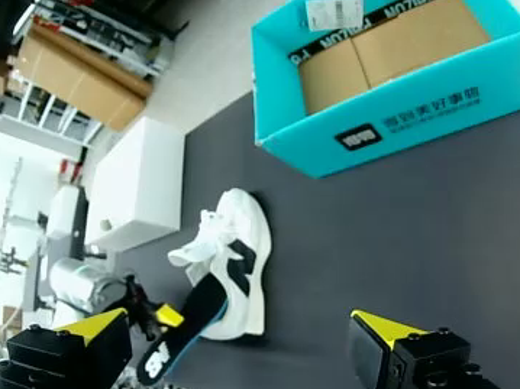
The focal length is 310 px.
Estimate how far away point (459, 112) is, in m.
0.316
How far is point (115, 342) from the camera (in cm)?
9.6
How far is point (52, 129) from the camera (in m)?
4.384
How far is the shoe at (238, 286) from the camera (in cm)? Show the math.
Real span ≈ 25.2 cm
Edges: (205, 211), (260, 334)
Apparent span = √((260 − 205)² + (334 − 211)²) = 135 px
Distance from the camera = focal length × real span / apparent span = 310 × 25.2 / 135 = 57.9 cm
